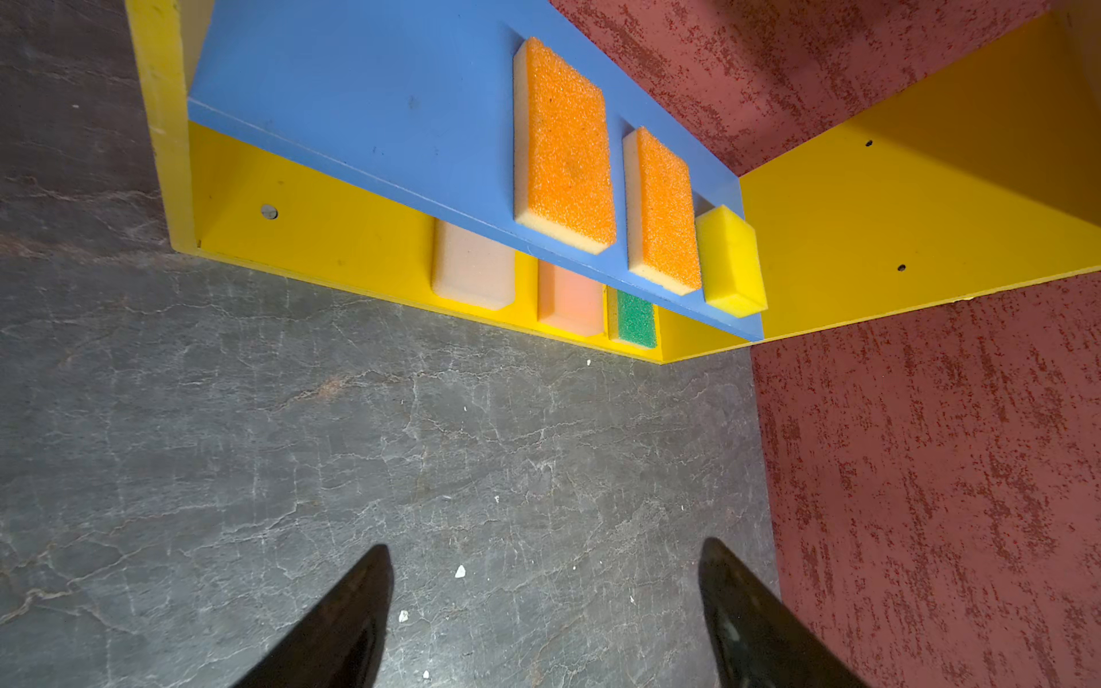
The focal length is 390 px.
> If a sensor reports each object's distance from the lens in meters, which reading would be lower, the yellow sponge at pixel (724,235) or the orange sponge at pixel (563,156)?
The orange sponge.
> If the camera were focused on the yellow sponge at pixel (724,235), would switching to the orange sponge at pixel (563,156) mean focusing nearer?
Yes.
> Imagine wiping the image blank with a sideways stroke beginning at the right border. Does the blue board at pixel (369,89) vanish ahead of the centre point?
No.
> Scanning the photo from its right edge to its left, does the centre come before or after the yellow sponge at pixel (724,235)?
After.
